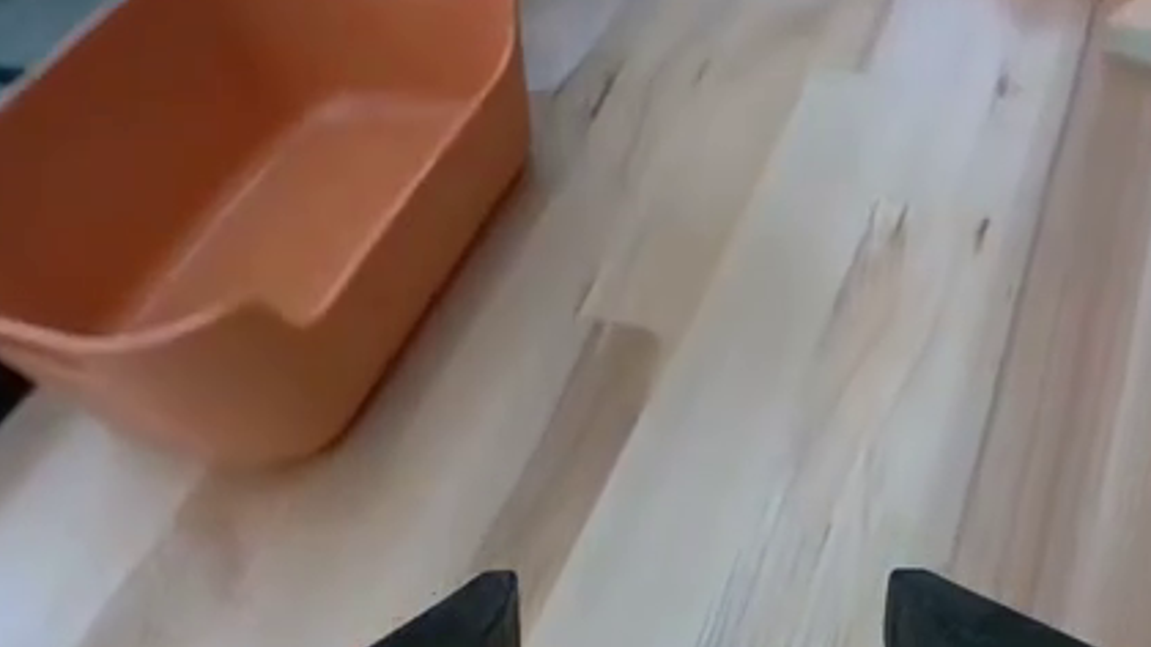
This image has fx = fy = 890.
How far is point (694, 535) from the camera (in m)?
0.251
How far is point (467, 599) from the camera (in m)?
0.096
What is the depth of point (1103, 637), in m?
0.217
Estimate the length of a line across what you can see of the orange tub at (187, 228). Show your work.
Actual span: about 15.6 cm
Edges: (71, 41), (438, 287)
Span in pixels = sqrt((438 - 71)^2 + (287 - 41)^2) = 442 px
